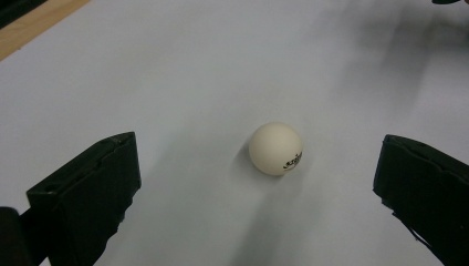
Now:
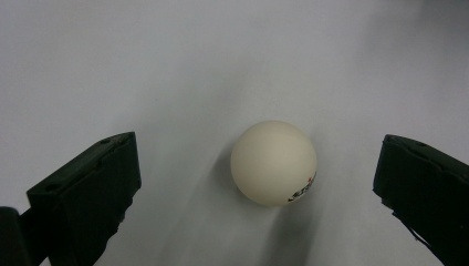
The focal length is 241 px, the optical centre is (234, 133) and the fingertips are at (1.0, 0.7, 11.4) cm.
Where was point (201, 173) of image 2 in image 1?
[228, 159]
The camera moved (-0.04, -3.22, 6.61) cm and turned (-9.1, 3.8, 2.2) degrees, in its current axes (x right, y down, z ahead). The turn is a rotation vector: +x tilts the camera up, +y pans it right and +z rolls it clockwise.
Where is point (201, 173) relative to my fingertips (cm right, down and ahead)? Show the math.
In image 1: (228, 159)
Lens distortion: small
Corrected for the turn = (228, 159) rotated by (9.1, -3.8, -2.2) degrees = (212, 121)
Shift in y = 121 - 173 = -52 px
Pixels from centre = 121 - 133 = -12 px
Depth = (focal length * move down - pixels from centre * move ahead) / shift = (241 * (-3.22) - (-12) * 6.61) / (-52) = (-776.02 - (-79.32)) / (-52) = -696.7 / (-52) = 13.4 cm
Right of the camera = (x - centre x) * depth / focal length = (201 - 234) * 13.4 / 241 = -1.8 cm
Down from the camera = (y - centre y) * depth / focal length = (173 - 133) * 13.4 / 241 = 2.2 cm
From the fingertips = (right, down, depth) - fingertips = (-1.8, 2.2, 13.4) - (1.0, 0.7, 11.4) = (-2.8, 1.5, 2.0) cm
Between the fingers? no
